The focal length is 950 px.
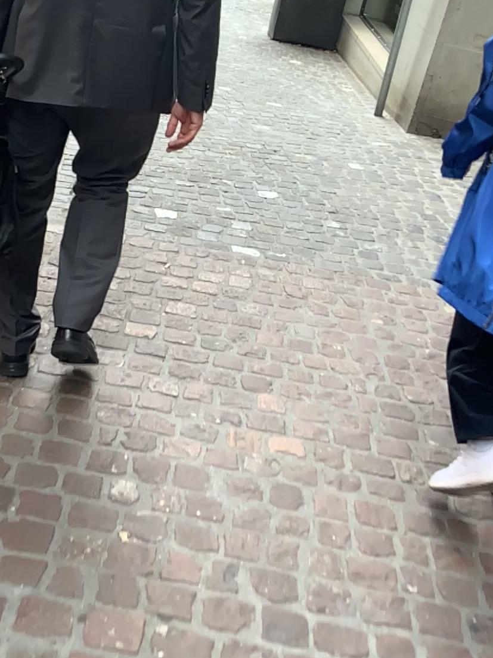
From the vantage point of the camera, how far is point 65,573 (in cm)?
189

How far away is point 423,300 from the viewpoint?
11.9 feet

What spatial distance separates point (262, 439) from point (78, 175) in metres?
0.82

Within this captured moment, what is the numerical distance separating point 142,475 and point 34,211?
0.66 m

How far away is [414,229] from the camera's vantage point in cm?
433

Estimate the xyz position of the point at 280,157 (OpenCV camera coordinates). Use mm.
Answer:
(177, -882, 4845)

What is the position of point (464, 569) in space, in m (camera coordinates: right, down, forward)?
(0.47, 0.52, 2.17)

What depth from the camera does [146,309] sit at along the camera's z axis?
10.1 ft

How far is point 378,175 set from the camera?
4.92 meters

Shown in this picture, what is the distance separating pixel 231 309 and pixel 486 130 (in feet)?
4.28

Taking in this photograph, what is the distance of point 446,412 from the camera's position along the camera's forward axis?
273cm

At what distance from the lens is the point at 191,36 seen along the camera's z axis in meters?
2.09

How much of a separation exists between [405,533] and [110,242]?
98cm

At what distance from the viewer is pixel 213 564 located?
6.58 feet

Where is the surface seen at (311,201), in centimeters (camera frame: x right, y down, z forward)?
(30, -58, 434)

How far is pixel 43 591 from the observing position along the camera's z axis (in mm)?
1829
